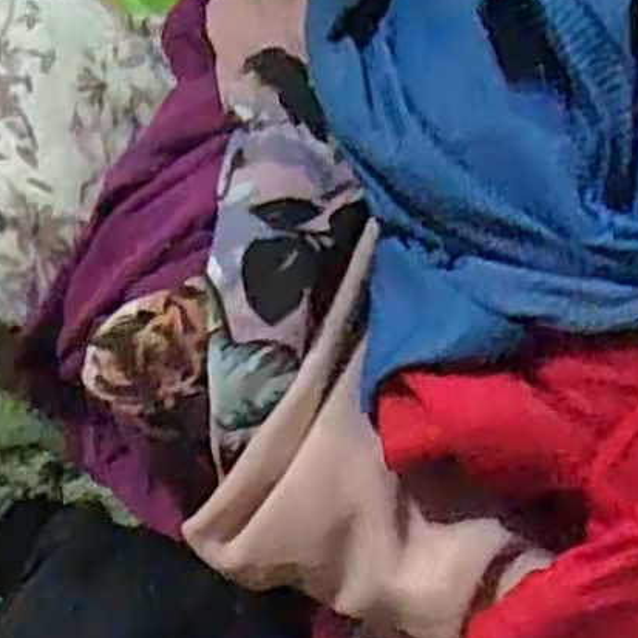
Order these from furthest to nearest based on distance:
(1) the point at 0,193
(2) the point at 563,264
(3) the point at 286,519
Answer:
(1) the point at 0,193, (3) the point at 286,519, (2) the point at 563,264

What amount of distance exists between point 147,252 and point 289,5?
8.7 centimetres

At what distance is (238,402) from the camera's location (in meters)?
0.290

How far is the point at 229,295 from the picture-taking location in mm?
288

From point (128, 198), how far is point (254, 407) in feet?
0.244

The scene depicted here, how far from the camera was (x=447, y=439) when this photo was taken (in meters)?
0.286

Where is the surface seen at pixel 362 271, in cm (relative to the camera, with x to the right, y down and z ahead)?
(1.2, -1.3, 30.5)

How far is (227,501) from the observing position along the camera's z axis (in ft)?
0.980

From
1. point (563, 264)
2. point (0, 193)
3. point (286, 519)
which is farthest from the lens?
point (0, 193)

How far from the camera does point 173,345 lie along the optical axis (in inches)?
11.10

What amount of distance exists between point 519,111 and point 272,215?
0.069 meters

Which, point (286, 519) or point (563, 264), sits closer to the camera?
point (563, 264)

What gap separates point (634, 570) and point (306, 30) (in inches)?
7.06

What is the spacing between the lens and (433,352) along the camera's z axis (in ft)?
0.934

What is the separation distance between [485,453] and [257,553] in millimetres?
71

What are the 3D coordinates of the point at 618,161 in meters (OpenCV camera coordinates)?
(0.074, -0.039, 0.282)

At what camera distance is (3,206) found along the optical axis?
0.339 meters

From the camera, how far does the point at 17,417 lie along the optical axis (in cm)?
40.5

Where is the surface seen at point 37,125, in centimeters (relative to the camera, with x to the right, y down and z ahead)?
(-8.8, -6.0, 34.0)

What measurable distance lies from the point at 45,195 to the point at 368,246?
104 mm

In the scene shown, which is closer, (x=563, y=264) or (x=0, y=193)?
(x=563, y=264)

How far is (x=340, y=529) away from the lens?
0.988ft
